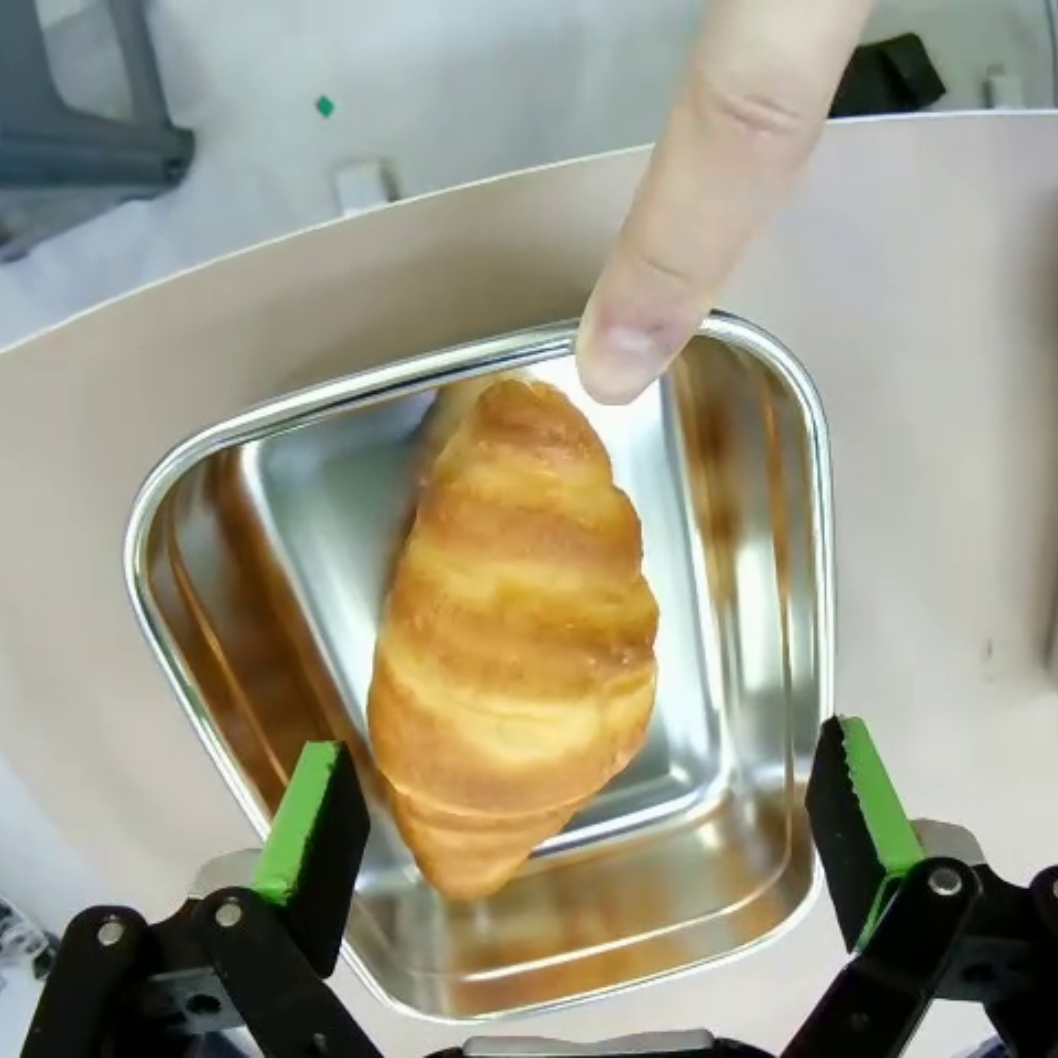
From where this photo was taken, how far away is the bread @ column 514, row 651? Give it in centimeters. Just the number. 15.9
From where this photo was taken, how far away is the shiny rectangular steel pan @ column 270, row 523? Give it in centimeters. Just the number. 18.3
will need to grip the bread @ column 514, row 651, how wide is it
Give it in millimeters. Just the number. 60
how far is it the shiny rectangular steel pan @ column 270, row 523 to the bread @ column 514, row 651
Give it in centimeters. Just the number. 6.8
